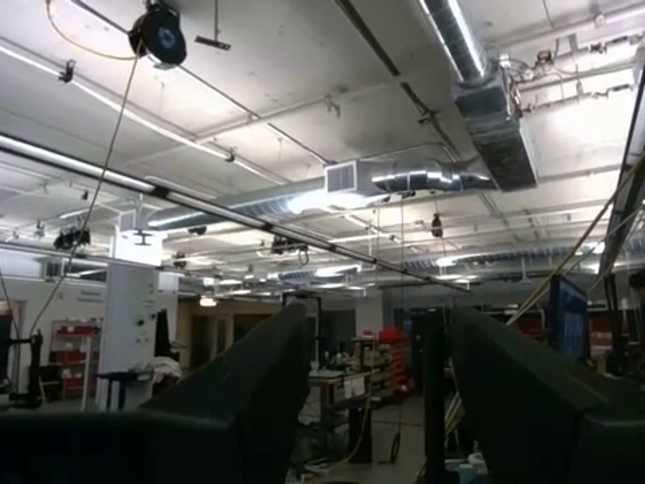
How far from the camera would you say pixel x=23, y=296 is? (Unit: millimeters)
5000 millimeters
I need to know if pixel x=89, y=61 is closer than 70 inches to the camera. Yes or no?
No
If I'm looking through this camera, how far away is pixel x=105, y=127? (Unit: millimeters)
3527 millimeters
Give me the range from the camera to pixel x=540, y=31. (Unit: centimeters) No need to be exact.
229 centimeters
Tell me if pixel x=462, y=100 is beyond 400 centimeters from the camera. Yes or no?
No
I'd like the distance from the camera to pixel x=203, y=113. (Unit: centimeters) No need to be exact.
335 centimeters
